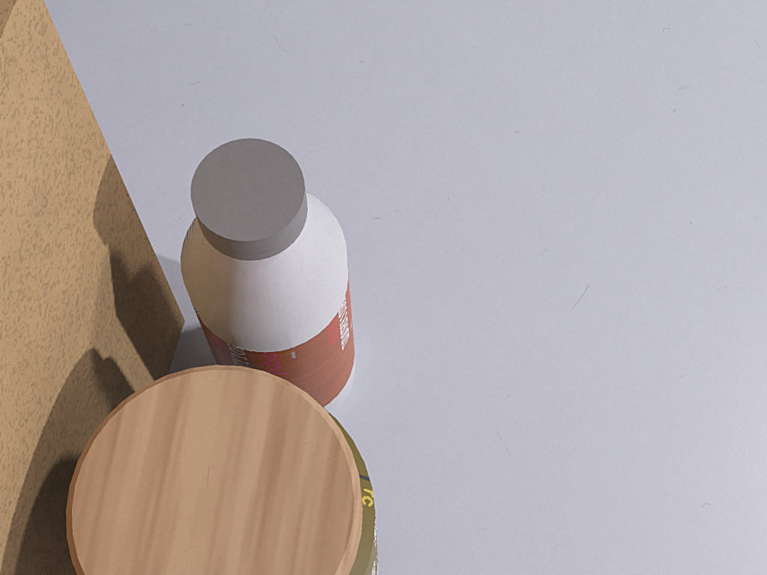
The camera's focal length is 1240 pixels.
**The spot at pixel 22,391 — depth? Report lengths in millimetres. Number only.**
319

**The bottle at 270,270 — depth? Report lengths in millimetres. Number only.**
341

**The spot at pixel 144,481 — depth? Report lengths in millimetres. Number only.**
327

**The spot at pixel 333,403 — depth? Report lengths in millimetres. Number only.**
449

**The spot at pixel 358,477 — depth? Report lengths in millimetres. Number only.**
329

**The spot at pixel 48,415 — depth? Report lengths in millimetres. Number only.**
343

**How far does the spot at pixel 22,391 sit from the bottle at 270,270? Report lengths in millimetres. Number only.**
72

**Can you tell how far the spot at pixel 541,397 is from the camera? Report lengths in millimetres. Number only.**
460

